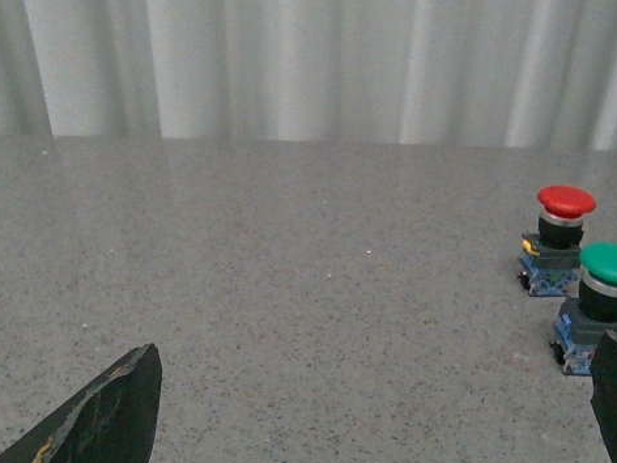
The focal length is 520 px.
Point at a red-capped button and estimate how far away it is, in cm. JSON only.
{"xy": [565, 200], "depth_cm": 35.6}
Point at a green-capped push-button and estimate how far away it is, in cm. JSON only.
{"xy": [615, 264], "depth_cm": 28.4}
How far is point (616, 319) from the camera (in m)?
0.295
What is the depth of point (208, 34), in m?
0.638
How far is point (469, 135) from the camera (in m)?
0.692
